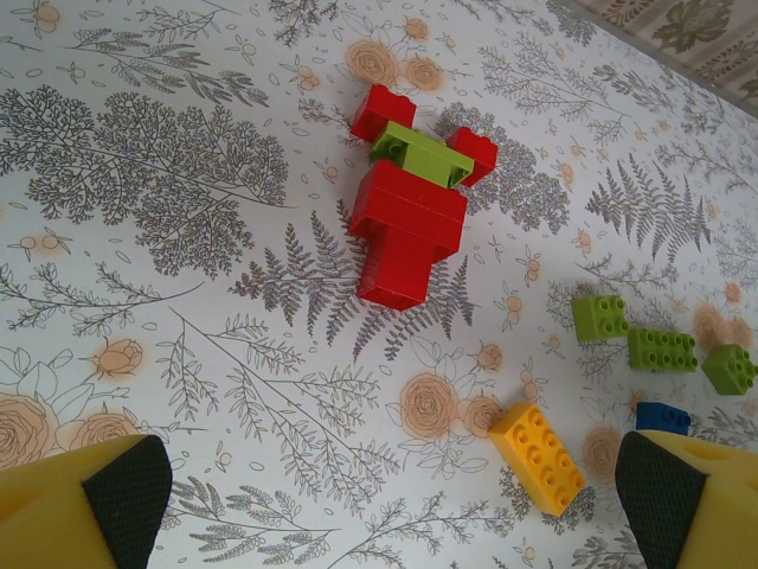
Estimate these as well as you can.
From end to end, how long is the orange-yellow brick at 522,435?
0.066 metres
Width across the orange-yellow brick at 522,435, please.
0.034 metres
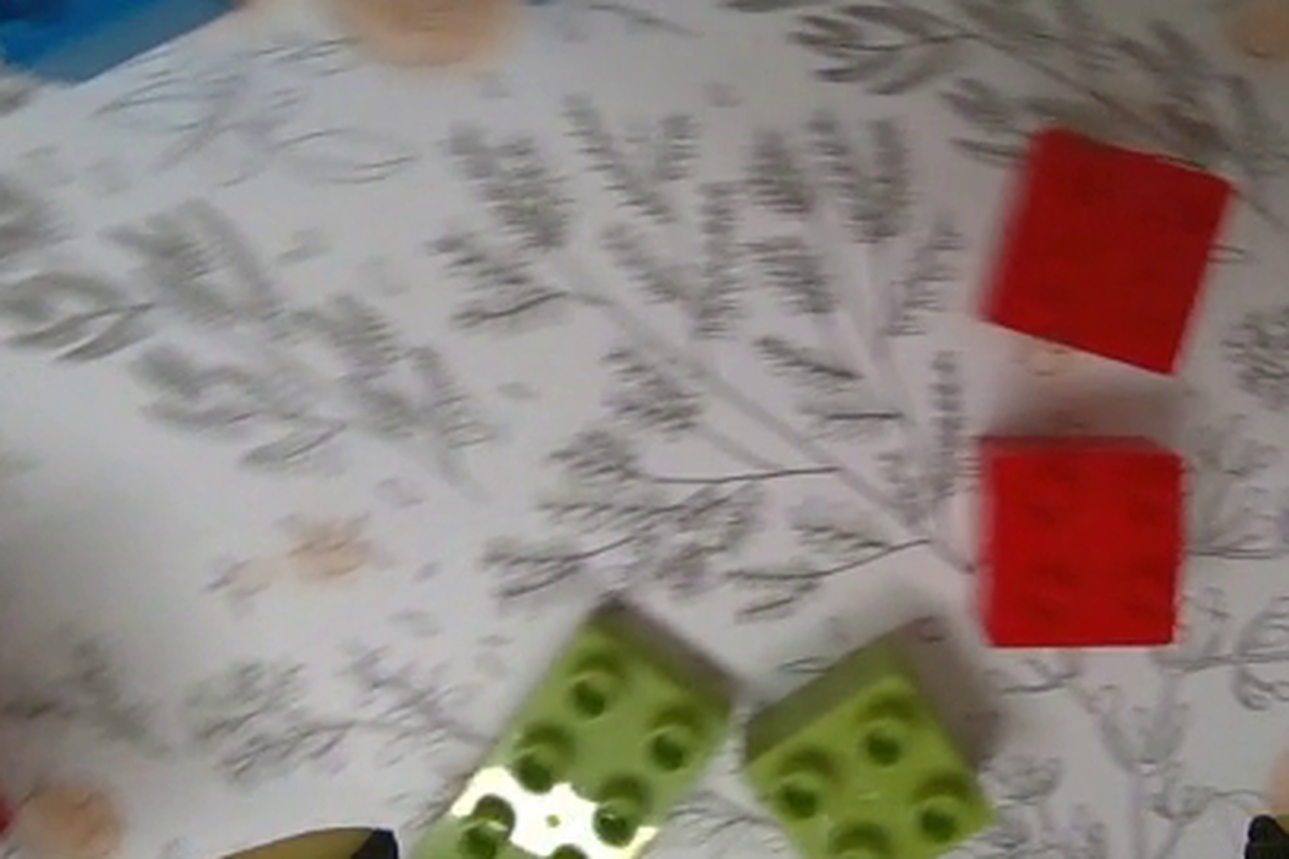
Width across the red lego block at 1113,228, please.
0.031 metres
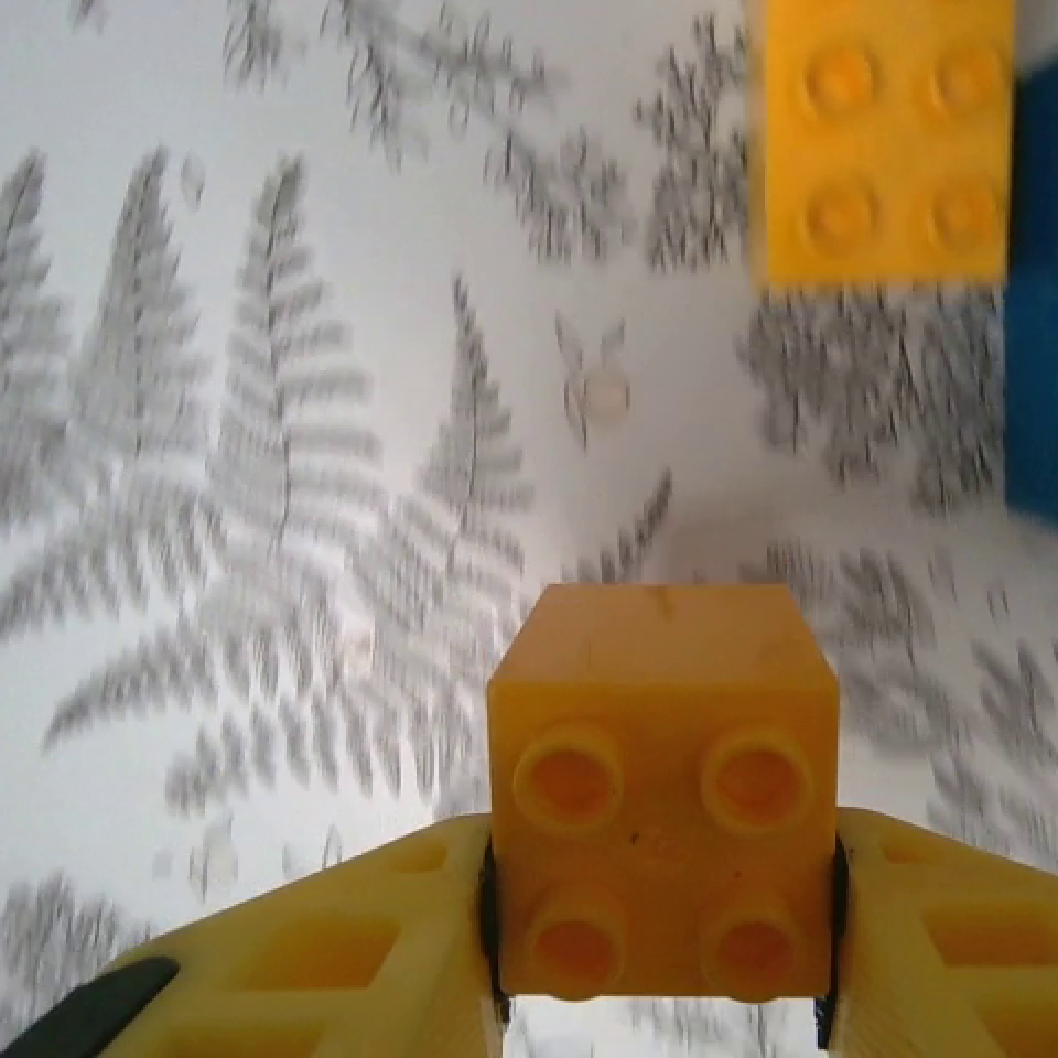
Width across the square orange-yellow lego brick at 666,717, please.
0.031 metres
